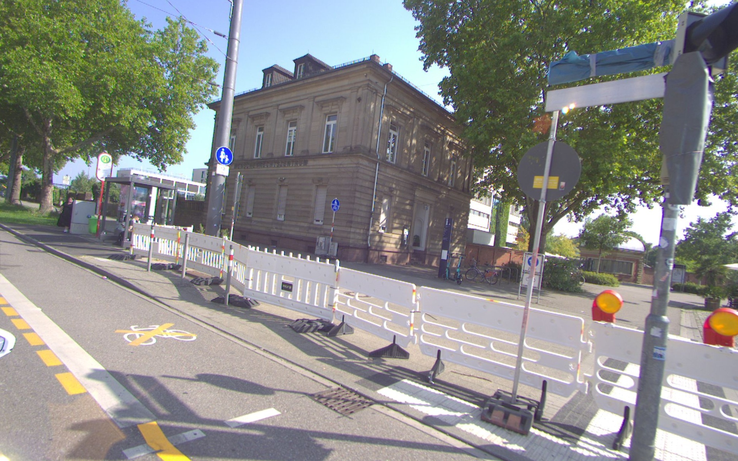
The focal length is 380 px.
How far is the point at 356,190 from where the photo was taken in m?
19.3

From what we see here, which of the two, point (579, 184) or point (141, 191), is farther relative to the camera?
point (141, 191)

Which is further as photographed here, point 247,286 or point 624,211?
point 624,211

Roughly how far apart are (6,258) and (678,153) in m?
13.2

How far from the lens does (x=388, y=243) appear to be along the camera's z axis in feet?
71.1

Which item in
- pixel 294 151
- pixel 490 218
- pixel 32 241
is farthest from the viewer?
pixel 490 218

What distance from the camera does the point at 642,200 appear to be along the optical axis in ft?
82.1

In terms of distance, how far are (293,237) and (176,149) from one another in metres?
20.8

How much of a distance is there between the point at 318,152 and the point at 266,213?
5.47 metres

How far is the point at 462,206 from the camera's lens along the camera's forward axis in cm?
2823

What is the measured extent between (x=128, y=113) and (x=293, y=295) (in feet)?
80.5

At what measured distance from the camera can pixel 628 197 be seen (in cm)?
2815

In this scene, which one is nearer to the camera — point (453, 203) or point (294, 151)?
point (294, 151)

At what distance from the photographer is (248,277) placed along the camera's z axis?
24.0 feet

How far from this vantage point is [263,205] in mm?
24353

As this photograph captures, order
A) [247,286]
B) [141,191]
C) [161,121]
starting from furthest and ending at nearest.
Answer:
[161,121] → [141,191] → [247,286]

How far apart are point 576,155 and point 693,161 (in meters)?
1.13

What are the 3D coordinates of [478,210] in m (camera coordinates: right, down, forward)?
(17.87, -4.83, 62.82)

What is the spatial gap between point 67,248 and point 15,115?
26835 millimetres

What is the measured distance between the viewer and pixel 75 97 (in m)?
20.7

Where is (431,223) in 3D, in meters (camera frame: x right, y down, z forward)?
(3.99, -1.09, 24.97)

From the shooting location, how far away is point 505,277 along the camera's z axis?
23.8 metres

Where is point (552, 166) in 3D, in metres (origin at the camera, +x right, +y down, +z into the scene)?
(1.82, -0.72, 3.81)
